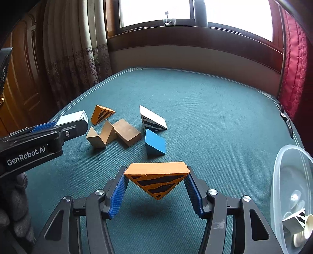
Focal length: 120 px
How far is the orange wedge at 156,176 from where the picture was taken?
Maybe 97 mm.
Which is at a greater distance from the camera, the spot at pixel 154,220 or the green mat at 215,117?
The farther one is the green mat at 215,117.
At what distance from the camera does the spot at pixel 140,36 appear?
497 mm from the camera.
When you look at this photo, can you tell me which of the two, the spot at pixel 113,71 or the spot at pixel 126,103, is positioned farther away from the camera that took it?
the spot at pixel 113,71
